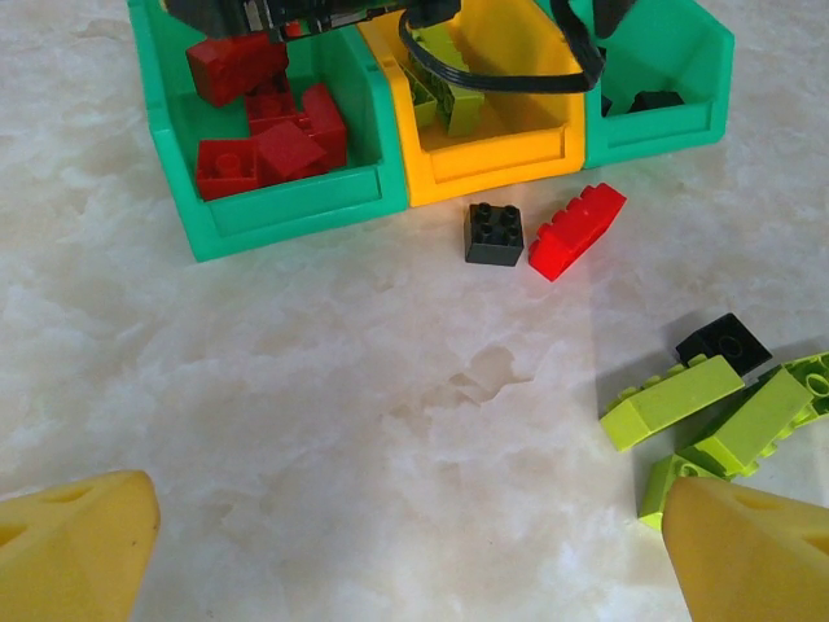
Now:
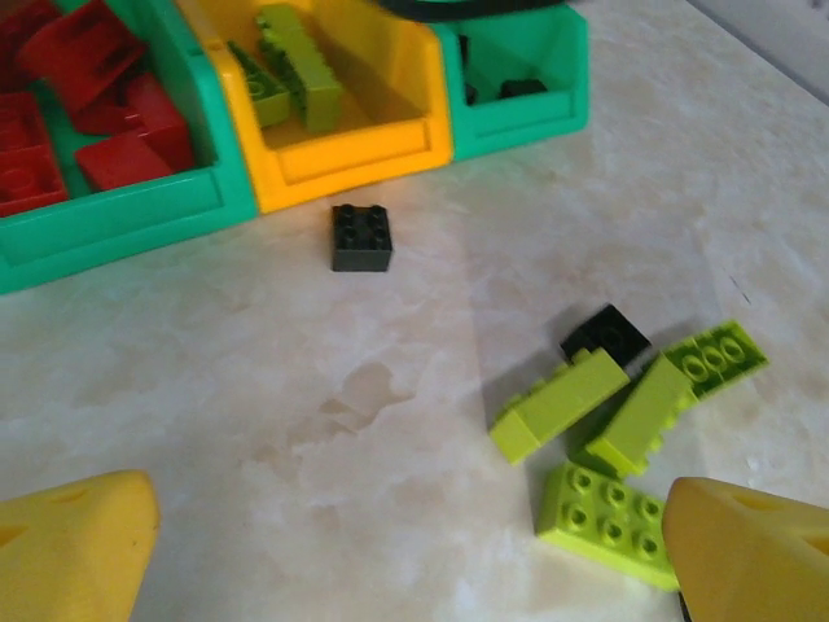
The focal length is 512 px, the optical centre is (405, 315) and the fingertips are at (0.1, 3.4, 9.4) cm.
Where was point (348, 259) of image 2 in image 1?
[481, 253]
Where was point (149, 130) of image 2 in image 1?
[316, 131]
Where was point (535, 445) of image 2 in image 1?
[646, 433]
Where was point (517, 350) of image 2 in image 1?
[632, 349]
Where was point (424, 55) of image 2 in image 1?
[566, 68]
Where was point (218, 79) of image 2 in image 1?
[389, 91]
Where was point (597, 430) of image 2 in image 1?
[708, 431]
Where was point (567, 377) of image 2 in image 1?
[683, 377]
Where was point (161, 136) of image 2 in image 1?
[327, 137]
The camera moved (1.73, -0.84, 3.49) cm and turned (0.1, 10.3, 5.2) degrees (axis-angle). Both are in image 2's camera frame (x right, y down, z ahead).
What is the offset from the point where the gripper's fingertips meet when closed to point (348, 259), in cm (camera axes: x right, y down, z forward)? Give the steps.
Match in image 1: (481, 253)
Lens distortion: small
With the camera's turn undone = (481, 253) rotated by (-0.1, -10.3, -5.2) degrees = (383, 252)
Shift in x = 383 - 348 = 35 px
Pixels from centre = 383 - 405 = -22 px
Depth = (focal length × move right - pixels from centre × move ahead) / shift = (512 × 1.73 - (-22) × 3.49) / 35 = (885.76 - (-76.78)) / 35 = 962.54 / 35 = 27.5 cm
Right of the camera = (x - centre x) × depth / focal length = (348 - 405) × 27.5 / 512 = -3.1 cm
Down from the camera = (y - centre y) × depth / focal length = (259 - 315) × 27.5 / 512 = -3.0 cm
From the fingertips = (right, down, depth) - fingertips = (-3.1, -3.0, 27.5) - (0.1, 3.4, 9.4) = (-3.2, -6.4, 18.1) cm
Between the fingers? no
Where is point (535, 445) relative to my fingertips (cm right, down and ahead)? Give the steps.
Match in image 1: (646, 433)
Lens distortion: small
With the camera's turn undone = (646, 433) rotated by (-0.1, -10.3, -5.2) degrees = (550, 409)
Shift in y = 409 - 445 = -36 px
Pixels from centre = 409 - 315 = 94 px
Depth = (focal length × move down - pixels from centre × move ahead) / shift = (512 × (-0.84) - 94 × 3.49) / (-36) = (-430.08 - 328.06) / (-36) = -758.14 / (-36) = 21.1 cm
Right of the camera = (x - centre x) × depth / focal length = (535 - 405) × 21.1 / 512 = 5.4 cm
Down from the camera = (y - centre y) × depth / focal length = (445 - 315) × 21.1 / 512 = 5.4 cm
From the fingertips = (right, down, depth) - fingertips = (5.4, 5.4, 21.1) - (0.1, 3.4, 9.4) = (5.3, 2.0, 11.7) cm
Between the fingers? no
